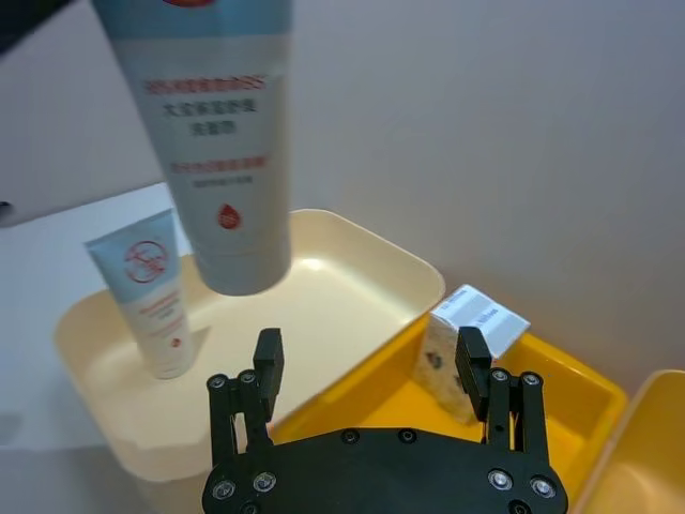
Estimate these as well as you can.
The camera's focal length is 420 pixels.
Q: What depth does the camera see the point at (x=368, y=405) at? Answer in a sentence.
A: The range from the camera to the point at (x=368, y=405) is 39.1 centimeters.
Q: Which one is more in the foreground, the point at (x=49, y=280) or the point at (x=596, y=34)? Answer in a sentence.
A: Of the point at (x=49, y=280) and the point at (x=596, y=34), the camera is closer to the point at (x=596, y=34).
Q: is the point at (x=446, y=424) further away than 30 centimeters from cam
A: Yes
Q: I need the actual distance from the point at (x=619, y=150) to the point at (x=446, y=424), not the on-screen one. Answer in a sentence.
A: The 3D distance between the point at (x=619, y=150) and the point at (x=446, y=424) comes to 27.4 centimeters.
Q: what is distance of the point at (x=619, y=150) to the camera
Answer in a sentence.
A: The depth of the point at (x=619, y=150) is 29.9 centimeters.
